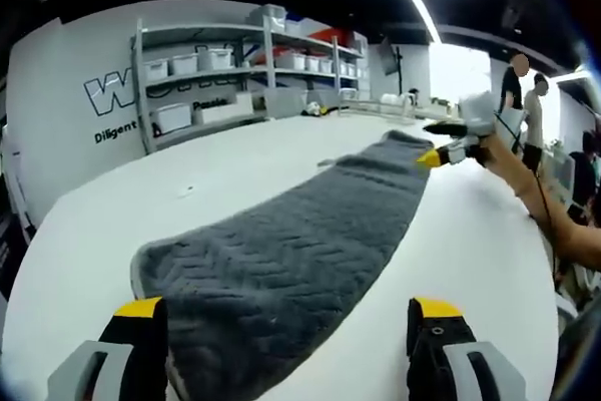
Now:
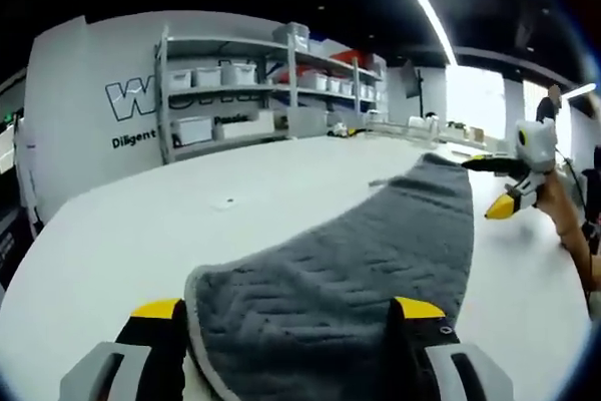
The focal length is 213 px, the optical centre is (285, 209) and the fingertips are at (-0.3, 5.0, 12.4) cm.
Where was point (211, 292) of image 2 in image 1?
[152, 262]
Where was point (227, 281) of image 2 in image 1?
[168, 254]
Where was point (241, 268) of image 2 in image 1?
[178, 242]
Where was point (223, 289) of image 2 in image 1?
[164, 260]
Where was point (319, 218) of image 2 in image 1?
[257, 198]
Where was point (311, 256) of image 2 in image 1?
[235, 232]
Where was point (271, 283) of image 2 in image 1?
[199, 255]
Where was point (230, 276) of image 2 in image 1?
[171, 250]
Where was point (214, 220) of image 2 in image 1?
[175, 207]
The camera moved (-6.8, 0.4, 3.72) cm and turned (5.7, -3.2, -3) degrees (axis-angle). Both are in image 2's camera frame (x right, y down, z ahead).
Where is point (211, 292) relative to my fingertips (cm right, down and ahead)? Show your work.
Match in image 1: (152, 262)
Lens distortion: too large to triangulate
Depth by eye ≈ 13.9 cm
Right of the camera ≈ -5.4 cm
Down from the camera ≈ 6.0 cm
From the fingertips = (right, down, depth) − fingertips = (-5.4, 6.0, 13.9) − (-0.3, 5.0, 12.4) = (-5.1, 1.0, 1.5) cm
If I closed now, would that point be between the fingertips? no
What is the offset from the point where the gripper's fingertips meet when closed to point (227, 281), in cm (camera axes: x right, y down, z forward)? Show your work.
Match in image 1: (168, 254)
Lens distortion: too large to triangulate
Depth by eye ≈ 15.6 cm
Right of the camera ≈ -4.6 cm
Down from the camera ≈ 5.6 cm
From the fingertips = (right, down, depth) − fingertips = (-4.6, 5.6, 15.6) − (-0.3, 5.0, 12.4) = (-4.3, 0.6, 3.2) cm
If I closed now, would that point be between the fingertips? no
